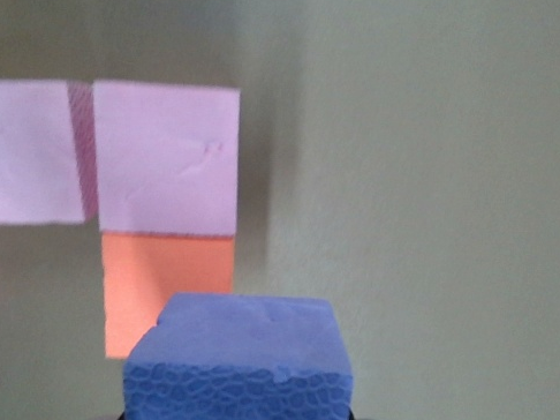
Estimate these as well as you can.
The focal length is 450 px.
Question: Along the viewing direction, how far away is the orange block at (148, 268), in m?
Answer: The depth is 0.203 meters.

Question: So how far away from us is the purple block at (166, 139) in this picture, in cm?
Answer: Around 18.8 centimeters.

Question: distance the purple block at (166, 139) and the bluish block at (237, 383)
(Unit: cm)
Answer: My estimate is 11.5 centimeters.

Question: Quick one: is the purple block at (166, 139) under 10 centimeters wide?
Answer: yes

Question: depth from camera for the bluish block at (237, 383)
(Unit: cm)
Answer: Estimated at 11.3 centimeters.

